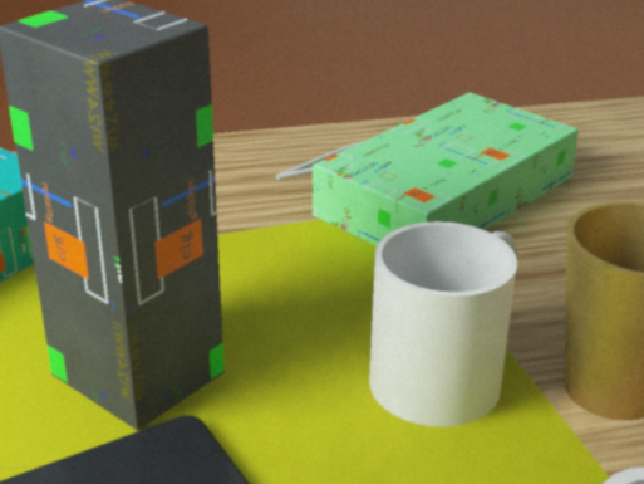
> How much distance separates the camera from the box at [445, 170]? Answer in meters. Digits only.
0.674
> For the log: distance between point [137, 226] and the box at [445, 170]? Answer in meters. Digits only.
0.273
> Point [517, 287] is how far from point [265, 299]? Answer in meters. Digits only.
0.155
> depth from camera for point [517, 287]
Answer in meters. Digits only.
0.628
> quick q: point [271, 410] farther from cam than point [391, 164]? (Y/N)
N
